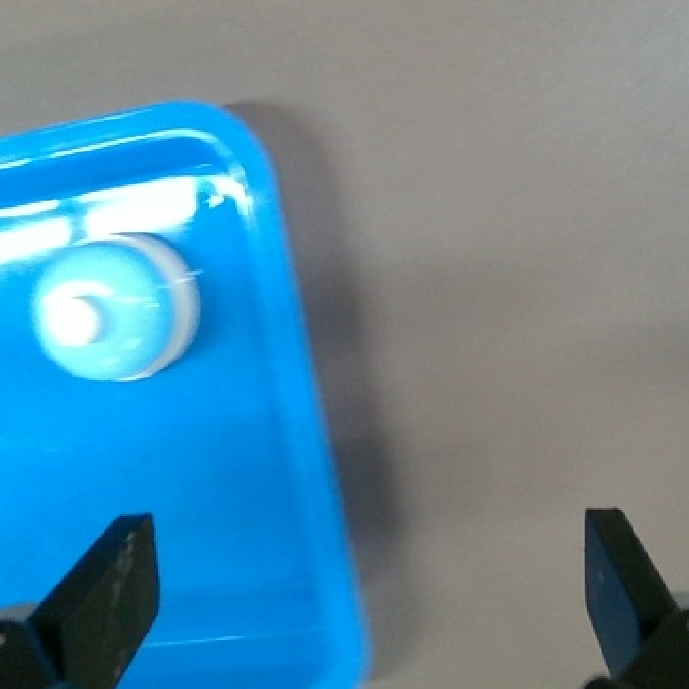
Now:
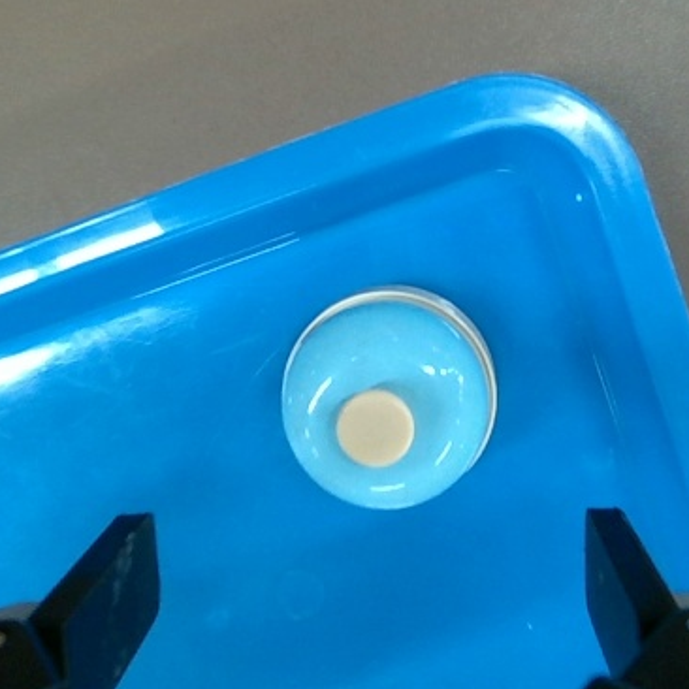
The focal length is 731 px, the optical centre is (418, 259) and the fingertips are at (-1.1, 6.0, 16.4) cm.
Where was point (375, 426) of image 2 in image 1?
[73, 321]
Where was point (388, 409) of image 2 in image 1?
[82, 311]
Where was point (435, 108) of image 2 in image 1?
[137, 118]
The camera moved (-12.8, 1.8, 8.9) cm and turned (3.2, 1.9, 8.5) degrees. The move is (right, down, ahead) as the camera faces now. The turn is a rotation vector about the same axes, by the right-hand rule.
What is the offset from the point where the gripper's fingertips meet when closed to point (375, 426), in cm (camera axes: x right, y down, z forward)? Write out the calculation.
In image 1: (73, 321)
Lens distortion: small
Without the rotation = (73, 321) rotated by (-3.2, -1.9, -8.5) degrees = (56, 417)
Shift in x = 56 - 375 = -319 px
Pixels from centre = 56 - 418 = -362 px
Depth = (focal length * move right - pixels from centre * move ahead) / shift = (731 * (-12.8) - (-362) * 8.9) / (-319) = (-9356.8 - (-3221.8)) / (-319) = -6135 / (-319) = 19.2 cm
Right of the camera = (x - centre x) * depth / focal length = (375 - 418) * 19.2 / 731 = -1.1 cm
Down from the camera = (y - centre y) * depth / focal length = (426 - 259) * 19.2 / 731 = 4.4 cm
Offset = (right, down, depth) - fingertips = (-1.1, 4.4, 19.2) - (-1.1, 6.0, 16.4) = (0.0, -1.6, 2.8) cm
Between the fingers? no
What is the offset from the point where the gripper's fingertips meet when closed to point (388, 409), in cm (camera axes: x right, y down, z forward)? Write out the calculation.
In image 1: (82, 311)
Lens distortion: small
Without the rotation = (82, 311) rotated by (-3.2, -1.9, -8.5) degrees = (64, 405)
Shift in x = 64 - 388 = -324 px
Pixels from centre = 64 - 418 = -354 px
Depth = (focal length * move right - pixels from centre * move ahead) / shift = (731 * (-12.8) - (-354) * 8.9) / (-324) = (-9356.8 - (-3150.6)) / (-324) = -6206.2 / (-324) = 19.2 cm
Right of the camera = (x - centre x) * depth / focal length = (388 - 418) * 19.2 / 731 = -0.8 cm
Down from the camera = (y - centre y) * depth / focal length = (409 - 259) * 19.2 / 731 = 3.9 cm
Offset = (right, down, depth) - fingertips = (-0.8, 3.9, 19.2) - (-1.1, 6.0, 16.4) = (0.3, -2.1, 2.8) cm
Between the fingers? no
